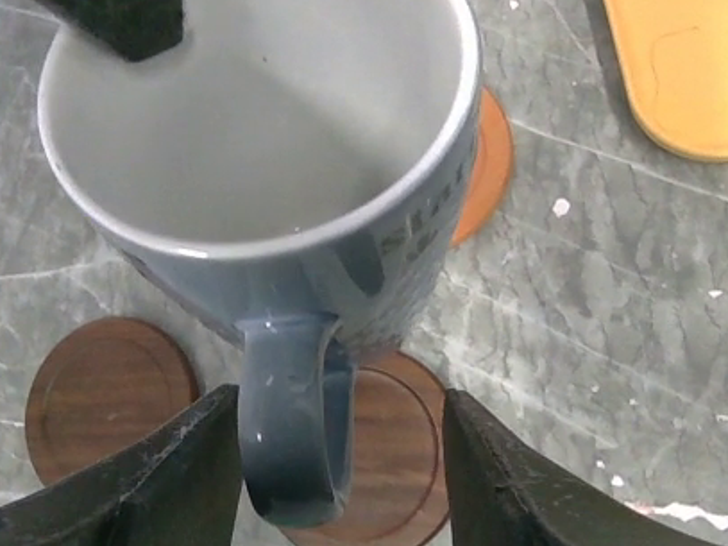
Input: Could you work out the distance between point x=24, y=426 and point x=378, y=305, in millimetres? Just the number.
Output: 274
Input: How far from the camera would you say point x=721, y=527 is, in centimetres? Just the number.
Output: 24.6
